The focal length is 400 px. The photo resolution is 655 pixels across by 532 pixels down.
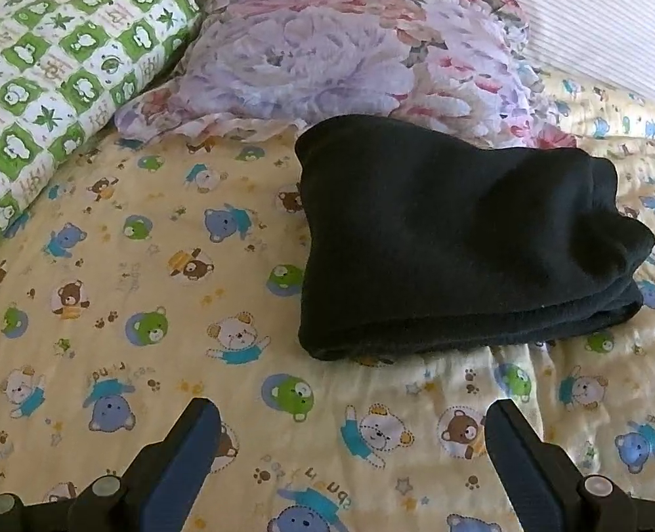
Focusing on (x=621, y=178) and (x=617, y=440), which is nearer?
(x=617, y=440)

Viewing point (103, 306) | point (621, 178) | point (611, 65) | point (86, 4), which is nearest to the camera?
point (103, 306)

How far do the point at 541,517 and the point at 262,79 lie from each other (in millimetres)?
380

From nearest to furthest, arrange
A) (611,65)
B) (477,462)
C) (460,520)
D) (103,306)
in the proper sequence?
(460,520), (477,462), (103,306), (611,65)

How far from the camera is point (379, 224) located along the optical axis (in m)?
0.206

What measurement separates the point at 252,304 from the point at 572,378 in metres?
0.209

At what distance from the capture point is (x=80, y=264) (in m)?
0.248

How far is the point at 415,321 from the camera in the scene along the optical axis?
0.193 m

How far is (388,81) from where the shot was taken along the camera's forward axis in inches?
13.48

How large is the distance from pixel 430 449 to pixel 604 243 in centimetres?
16.7

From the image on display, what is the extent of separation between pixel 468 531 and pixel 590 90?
555 millimetres

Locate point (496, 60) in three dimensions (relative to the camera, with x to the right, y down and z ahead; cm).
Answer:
(17.6, -22.5, 36.8)

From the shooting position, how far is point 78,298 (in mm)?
228

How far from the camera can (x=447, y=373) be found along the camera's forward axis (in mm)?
217

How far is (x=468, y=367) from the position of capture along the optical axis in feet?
0.726

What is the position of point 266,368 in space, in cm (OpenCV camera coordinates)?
(-3.3, 5.4, 21.0)

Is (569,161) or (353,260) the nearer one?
(353,260)

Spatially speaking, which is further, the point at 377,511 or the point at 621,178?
the point at 621,178

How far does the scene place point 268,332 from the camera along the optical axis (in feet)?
0.742

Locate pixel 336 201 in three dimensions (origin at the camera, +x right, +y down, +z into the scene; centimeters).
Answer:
(0.5, -3.5, 21.7)

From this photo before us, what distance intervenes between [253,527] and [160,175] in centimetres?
26.8

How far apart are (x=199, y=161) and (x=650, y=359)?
383 mm

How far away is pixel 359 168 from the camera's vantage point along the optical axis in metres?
0.224
